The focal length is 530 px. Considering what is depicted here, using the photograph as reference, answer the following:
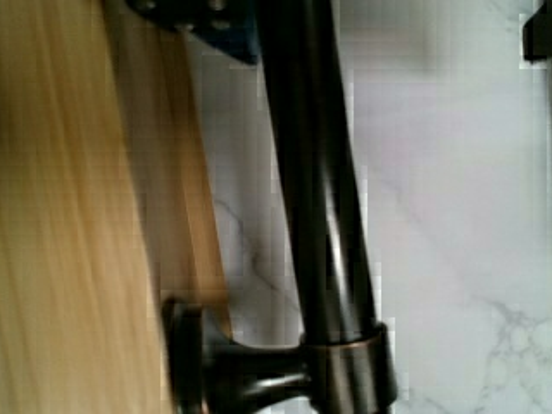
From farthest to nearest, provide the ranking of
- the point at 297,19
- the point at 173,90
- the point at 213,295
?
the point at 213,295 → the point at 173,90 → the point at 297,19

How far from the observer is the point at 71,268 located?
0.099 meters

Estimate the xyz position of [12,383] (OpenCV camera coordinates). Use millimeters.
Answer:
(-49, 33, 100)

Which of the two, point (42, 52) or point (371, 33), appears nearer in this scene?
point (42, 52)

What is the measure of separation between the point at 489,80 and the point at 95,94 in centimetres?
18.5

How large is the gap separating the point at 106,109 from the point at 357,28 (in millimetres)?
158

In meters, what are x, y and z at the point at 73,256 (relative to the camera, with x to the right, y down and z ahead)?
(-0.037, 0.009, 0.099)

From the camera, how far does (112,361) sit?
0.100 metres

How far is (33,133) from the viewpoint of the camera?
9.8 cm

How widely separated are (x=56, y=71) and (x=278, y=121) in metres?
0.061

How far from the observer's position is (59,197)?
99 mm

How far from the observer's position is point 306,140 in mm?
140

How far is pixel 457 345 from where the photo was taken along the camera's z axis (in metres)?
0.236

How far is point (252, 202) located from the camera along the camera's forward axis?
23.0 cm

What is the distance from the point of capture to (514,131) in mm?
231

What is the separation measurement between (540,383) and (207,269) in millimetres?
157

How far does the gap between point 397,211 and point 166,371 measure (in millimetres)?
153

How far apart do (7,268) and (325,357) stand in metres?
0.081

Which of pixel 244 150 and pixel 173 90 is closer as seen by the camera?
pixel 173 90

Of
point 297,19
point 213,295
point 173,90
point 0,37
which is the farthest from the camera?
point 213,295

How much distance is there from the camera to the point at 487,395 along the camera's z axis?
0.237 meters

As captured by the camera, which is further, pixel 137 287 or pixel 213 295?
pixel 213 295

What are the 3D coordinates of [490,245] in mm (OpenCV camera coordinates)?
(95, 17, 233)
